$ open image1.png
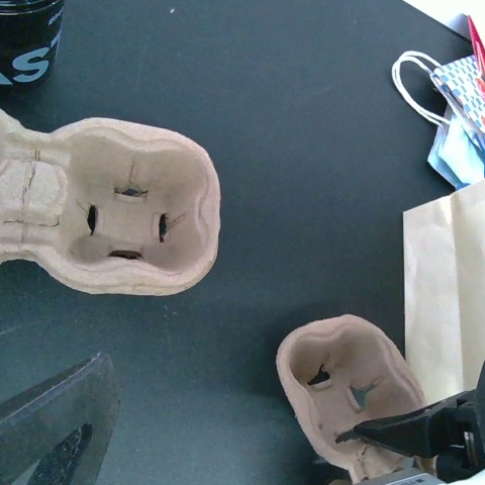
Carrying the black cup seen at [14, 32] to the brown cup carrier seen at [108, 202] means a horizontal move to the right in the frame.
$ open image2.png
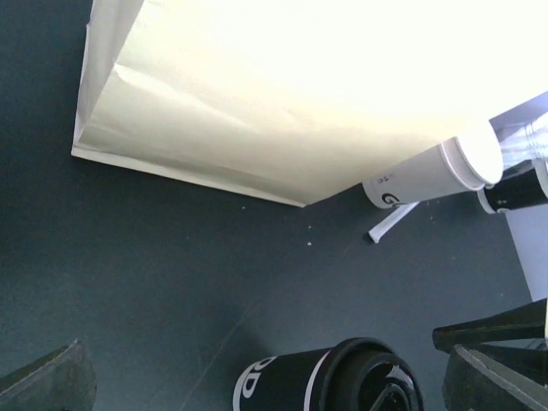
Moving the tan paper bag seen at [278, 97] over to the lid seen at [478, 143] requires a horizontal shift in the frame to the right.
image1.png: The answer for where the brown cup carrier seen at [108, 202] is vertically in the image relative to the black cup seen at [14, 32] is down.
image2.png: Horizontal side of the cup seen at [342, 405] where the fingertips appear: left
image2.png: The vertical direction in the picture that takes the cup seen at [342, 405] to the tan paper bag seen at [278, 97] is up.
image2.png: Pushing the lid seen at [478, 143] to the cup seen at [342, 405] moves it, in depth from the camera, closer
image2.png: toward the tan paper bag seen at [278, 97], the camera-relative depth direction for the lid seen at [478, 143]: closer
